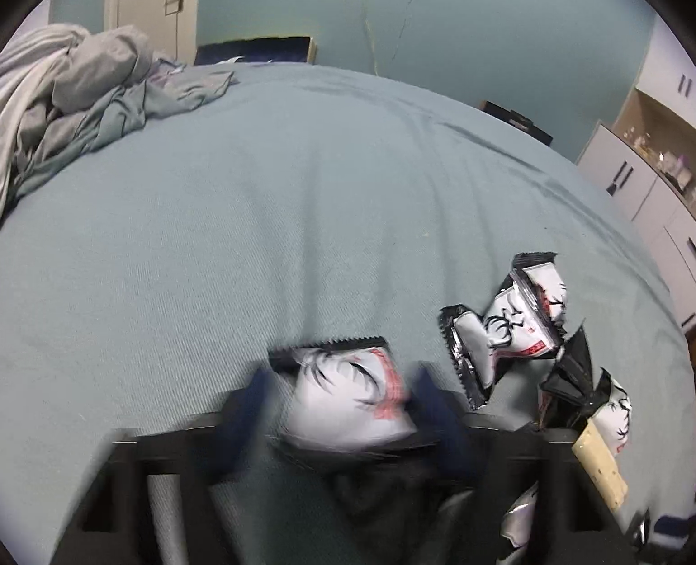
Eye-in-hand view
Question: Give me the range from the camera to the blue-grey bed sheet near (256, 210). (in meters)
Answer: Its depth is about 0.173 meters.

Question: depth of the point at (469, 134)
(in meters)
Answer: Depth: 0.356 meters.

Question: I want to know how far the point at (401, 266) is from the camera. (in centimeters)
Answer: It's about 16.6 centimeters away.

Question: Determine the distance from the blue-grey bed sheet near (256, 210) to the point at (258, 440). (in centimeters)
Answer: That's roughly 13.7 centimeters.

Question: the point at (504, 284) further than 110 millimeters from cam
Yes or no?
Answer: Yes

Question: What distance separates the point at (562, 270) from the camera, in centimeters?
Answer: Around 20.6 centimeters.

